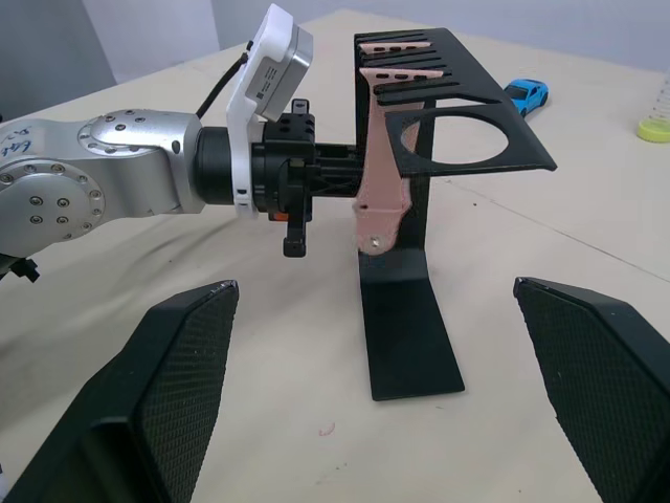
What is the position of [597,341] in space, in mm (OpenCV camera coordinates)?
(45, 16, 71)

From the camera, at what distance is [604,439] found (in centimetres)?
7.0

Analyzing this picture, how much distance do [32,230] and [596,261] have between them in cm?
37.1

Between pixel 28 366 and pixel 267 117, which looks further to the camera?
pixel 28 366

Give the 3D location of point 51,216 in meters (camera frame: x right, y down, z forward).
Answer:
(-0.155, -0.018, 0.222)

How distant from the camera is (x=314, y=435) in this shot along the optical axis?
0.234m

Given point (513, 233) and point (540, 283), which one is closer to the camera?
point (540, 283)

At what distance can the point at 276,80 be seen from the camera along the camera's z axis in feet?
0.659

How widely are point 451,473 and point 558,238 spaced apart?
0.677ft

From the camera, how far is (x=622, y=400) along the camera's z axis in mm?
66

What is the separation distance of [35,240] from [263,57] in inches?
6.43

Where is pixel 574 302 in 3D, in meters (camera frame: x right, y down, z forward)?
(0.046, 0.010, 0.079)

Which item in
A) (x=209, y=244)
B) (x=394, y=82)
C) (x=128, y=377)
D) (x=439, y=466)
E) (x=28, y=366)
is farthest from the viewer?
(x=209, y=244)

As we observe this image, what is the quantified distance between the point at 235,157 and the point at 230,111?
0.084 feet

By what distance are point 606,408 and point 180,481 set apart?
7.3cm

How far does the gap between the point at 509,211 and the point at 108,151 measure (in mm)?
305

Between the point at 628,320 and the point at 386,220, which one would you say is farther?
the point at 386,220

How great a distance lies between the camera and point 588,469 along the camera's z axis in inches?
2.97

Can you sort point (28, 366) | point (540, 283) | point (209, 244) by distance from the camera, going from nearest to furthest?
1. point (540, 283)
2. point (28, 366)
3. point (209, 244)

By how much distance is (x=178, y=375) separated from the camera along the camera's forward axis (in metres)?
0.068

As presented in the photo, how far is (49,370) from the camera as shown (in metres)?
0.280

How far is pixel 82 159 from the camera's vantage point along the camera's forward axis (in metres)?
0.213

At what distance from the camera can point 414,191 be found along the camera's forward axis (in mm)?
274
